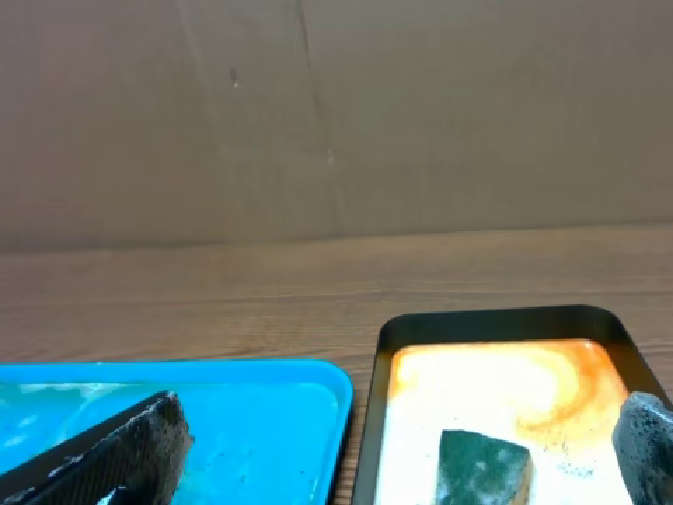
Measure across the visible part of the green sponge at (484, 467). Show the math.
Actual size ≈ 5.1 cm
Edges: (439, 467), (530, 467)
Apparent size = 530 - 439 = 91 px
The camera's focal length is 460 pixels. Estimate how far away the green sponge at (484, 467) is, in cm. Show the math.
Depth = focal length × actual size / apparent size = 460 × 5.1 / 91 = 25.8 cm
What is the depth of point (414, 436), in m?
0.305
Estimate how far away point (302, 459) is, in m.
0.308
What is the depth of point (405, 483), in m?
0.274
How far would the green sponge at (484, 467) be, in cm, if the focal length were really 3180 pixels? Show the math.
Depth = focal length × actual size / apparent size = 3180 × 5.1 / 91 = 178.2 cm
